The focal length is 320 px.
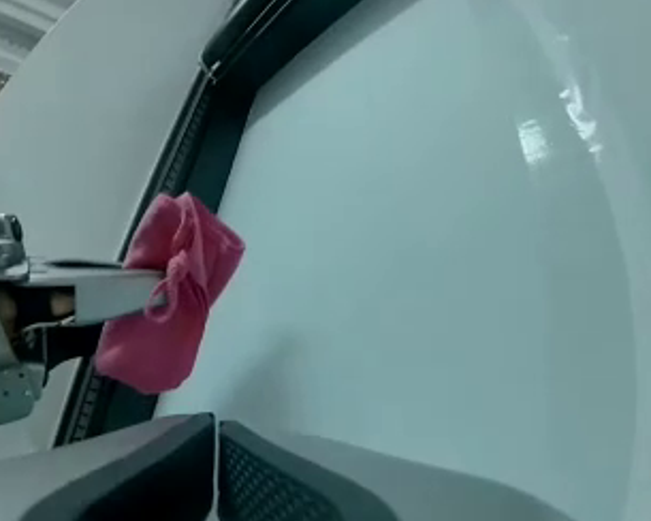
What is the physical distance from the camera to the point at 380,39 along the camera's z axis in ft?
1.018

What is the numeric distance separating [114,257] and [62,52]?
0.376 meters

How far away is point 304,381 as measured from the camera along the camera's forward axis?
21.3 cm

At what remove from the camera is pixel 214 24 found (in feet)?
1.975

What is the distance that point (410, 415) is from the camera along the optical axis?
15.8cm

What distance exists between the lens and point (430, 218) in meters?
0.200

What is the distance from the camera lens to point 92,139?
0.385m

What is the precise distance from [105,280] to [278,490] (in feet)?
0.520

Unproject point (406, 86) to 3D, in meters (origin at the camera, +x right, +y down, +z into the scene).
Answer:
(0.074, -0.142, 0.258)

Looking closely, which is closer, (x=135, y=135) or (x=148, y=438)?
(x=148, y=438)

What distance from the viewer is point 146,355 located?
0.192 meters

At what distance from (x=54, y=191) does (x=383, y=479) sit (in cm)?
49.3

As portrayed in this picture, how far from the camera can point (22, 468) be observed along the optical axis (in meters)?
0.043

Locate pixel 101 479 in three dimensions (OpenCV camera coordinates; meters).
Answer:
(-0.045, 0.050, 0.050)

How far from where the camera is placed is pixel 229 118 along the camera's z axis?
0.479 metres

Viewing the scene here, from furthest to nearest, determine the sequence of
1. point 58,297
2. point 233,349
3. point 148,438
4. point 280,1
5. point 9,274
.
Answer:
point 280,1
point 233,349
point 58,297
point 9,274
point 148,438

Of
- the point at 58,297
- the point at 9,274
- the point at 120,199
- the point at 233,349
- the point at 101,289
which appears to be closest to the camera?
the point at 9,274

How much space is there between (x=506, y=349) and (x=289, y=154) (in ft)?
0.959

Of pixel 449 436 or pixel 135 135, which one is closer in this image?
pixel 449 436

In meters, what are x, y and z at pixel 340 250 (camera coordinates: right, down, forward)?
(0.011, -0.007, 0.242)

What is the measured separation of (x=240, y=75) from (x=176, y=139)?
0.505 feet

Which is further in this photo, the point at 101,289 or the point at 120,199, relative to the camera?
the point at 120,199

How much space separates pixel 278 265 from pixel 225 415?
140 millimetres
